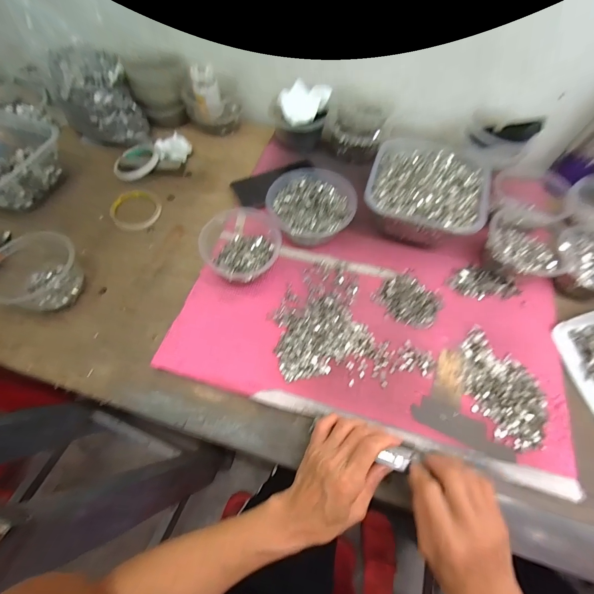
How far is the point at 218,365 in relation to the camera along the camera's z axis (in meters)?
0.399

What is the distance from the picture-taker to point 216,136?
24.93 inches

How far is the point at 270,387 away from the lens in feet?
1.272

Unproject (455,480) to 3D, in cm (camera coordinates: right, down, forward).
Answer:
(14.8, 17.0, 28.1)

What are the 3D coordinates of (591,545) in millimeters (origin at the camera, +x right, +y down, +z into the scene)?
(311, 263, 319)

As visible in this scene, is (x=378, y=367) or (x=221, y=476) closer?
(x=378, y=367)

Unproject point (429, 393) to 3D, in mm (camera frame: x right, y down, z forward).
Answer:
(170, 123, 388)

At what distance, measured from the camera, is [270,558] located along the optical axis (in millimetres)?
302

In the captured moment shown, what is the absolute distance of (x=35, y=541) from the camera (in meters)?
0.411

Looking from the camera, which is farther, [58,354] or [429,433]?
[58,354]

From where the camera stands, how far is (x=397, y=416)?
0.374 metres

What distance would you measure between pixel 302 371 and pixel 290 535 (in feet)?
0.553

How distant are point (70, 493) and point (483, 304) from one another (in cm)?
68.4

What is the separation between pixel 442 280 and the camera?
46.2 cm

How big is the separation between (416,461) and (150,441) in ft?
2.525

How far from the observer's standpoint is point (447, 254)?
0.483 m

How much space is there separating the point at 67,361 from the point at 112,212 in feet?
0.878

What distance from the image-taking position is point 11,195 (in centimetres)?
50.1

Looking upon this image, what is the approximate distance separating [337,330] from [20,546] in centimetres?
49.5

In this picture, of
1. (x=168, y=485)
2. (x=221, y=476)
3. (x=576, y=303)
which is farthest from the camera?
(x=221, y=476)

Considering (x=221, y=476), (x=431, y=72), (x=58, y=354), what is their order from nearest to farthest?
(x=58, y=354) → (x=431, y=72) → (x=221, y=476)

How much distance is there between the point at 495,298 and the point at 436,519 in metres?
0.318
